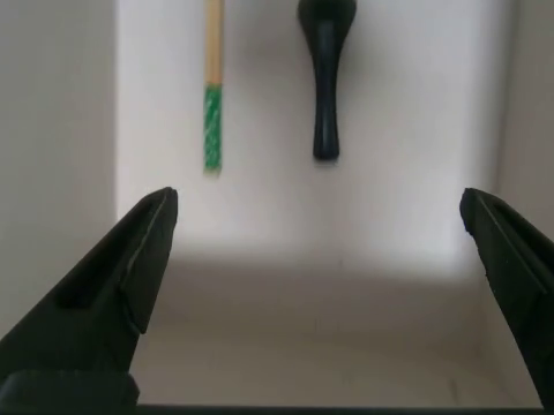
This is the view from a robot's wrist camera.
Out of point column 12, row 57 and point column 347, row 379, closest to the camera is point column 12, row 57.
The camera's distance to point column 82, row 90 is greater than its distance to point column 32, row 183 by 39 millimeters.
The distance from the camera to point column 167, row 57 exceeds that to point column 51, row 100 by 63 millimeters.
